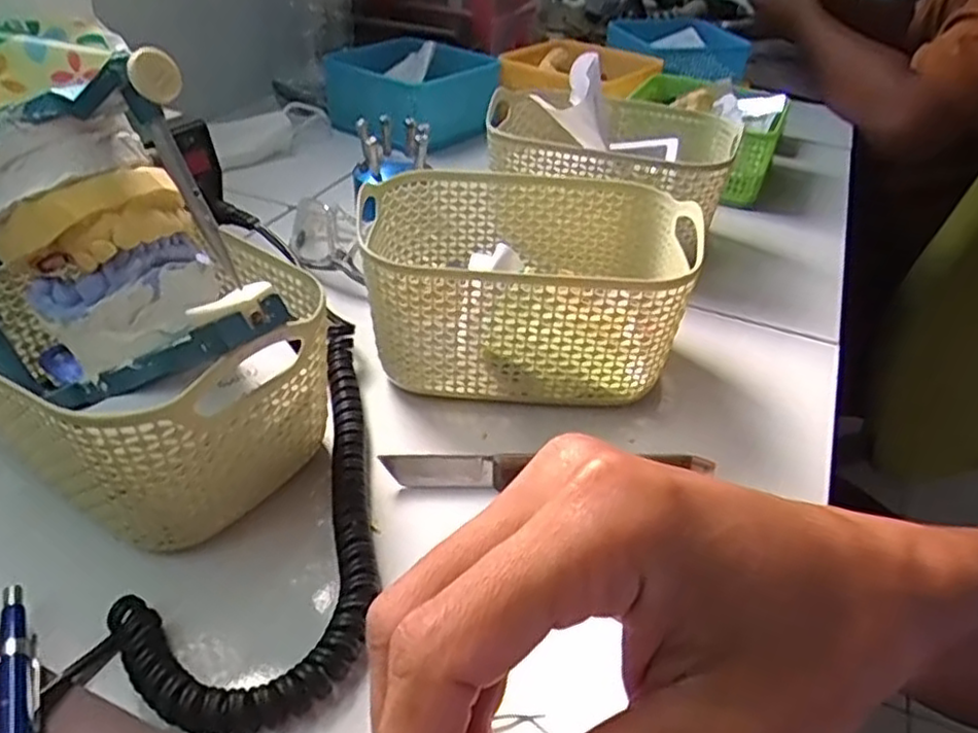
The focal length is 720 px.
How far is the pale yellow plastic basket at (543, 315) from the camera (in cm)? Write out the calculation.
Endpoints: (357, 241), (703, 263)
Real size ≈ 18.9 cm
Size in the image = √((703 - 357)² + (263 - 241)²) = 347 px
Distance from the camera = focal length × real size / size in the image = 720 × 18.9 / 347 = 39.2 cm
